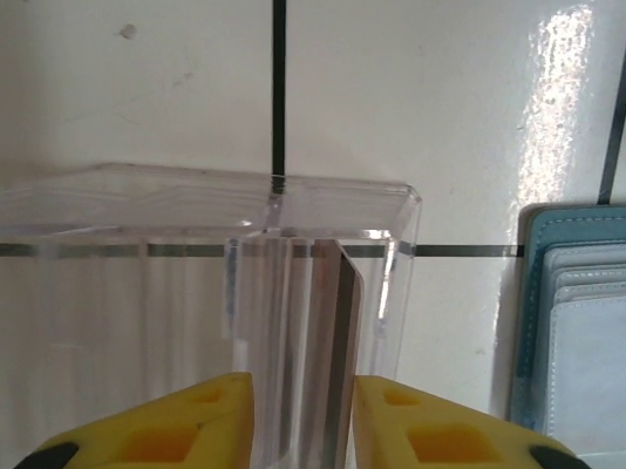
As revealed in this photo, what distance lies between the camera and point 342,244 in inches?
5.55

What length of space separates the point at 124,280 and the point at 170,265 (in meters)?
0.015

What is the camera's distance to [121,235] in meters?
0.135

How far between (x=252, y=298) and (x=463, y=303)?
6.8 cm

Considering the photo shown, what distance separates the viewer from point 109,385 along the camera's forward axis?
0.498 feet

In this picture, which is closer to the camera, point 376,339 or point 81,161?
point 81,161

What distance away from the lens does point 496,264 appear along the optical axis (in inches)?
5.85

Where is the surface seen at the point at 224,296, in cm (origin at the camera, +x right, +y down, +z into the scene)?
(-2.8, 1.9, 14.5)

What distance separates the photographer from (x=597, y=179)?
0.469 feet

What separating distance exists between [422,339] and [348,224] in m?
0.050

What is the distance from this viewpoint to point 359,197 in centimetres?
13.8

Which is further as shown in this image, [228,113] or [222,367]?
[222,367]

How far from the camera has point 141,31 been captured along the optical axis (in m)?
0.123

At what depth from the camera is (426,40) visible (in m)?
0.129

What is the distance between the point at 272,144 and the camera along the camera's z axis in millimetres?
134

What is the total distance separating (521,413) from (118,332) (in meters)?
0.139

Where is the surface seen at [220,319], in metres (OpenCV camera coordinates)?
(-0.029, 0.027, 0.147)

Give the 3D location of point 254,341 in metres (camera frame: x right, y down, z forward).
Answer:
(-0.019, 0.034, 0.147)

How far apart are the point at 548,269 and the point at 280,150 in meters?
0.090

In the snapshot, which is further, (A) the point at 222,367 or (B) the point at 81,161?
(A) the point at 222,367

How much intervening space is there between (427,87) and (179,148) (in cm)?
7.3
